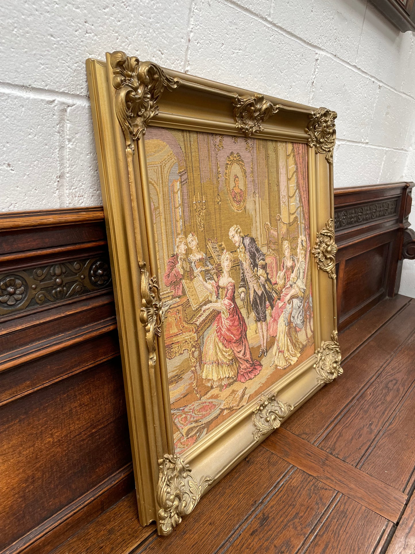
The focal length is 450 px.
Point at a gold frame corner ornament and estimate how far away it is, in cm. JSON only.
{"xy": [137, 92], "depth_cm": 60.5}
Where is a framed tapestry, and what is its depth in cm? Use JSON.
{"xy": [213, 267], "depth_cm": 76.8}
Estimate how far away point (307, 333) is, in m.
1.013
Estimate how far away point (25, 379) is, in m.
0.617
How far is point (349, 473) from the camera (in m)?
0.808
